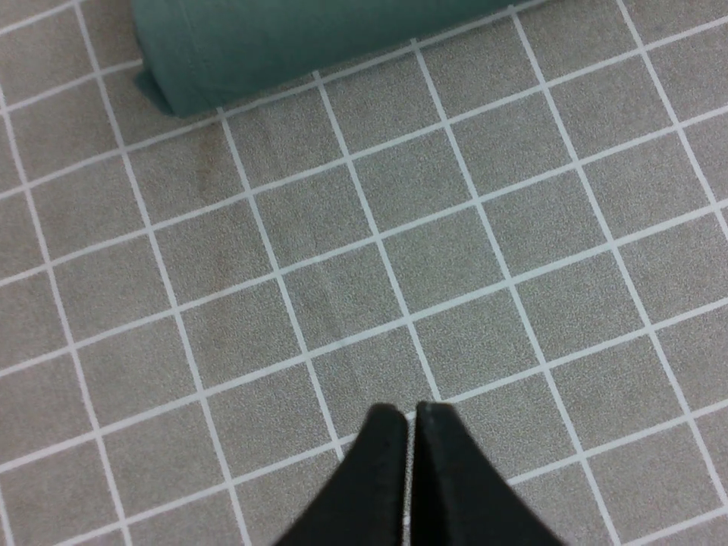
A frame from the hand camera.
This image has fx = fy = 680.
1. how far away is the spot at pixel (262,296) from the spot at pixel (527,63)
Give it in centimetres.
16.0 cm
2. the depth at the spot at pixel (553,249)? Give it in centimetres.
29.6 cm
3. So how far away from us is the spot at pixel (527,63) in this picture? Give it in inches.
12.3 in
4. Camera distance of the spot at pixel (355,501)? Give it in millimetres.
82 mm
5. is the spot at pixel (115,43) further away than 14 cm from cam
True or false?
true
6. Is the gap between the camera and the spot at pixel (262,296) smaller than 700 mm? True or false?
true
